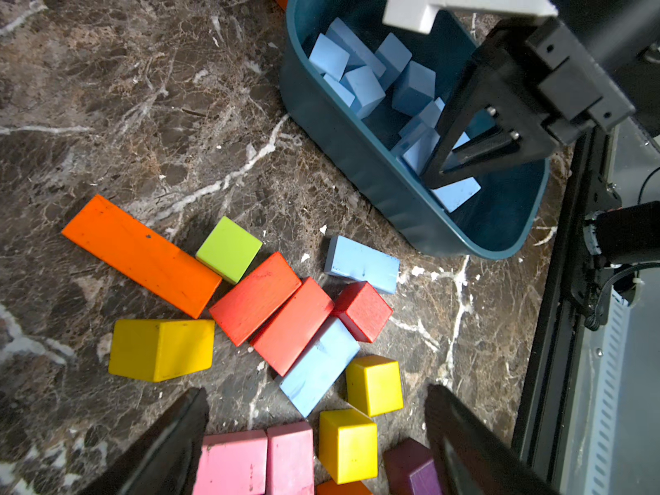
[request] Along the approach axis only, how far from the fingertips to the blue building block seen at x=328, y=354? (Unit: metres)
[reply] Along where the gripper points, the separation between its tips and the blue building block seen at x=328, y=354 is 0.079 metres.
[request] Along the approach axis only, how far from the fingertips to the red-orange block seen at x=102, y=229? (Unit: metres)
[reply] Along where the gripper points, the separation between its tips and the red-orange block seen at x=102, y=229 is 0.086 metres.
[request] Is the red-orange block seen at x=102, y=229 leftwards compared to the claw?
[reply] Yep.
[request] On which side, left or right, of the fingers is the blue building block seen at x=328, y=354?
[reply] For alignment with the blue building block seen at x=328, y=354, the direction of travel is right.
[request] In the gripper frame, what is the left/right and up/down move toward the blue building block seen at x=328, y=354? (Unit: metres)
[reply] To center the blue building block seen at x=328, y=354 on the tool axis, the gripper moves 0.012 metres to the right and 0.069 metres down.
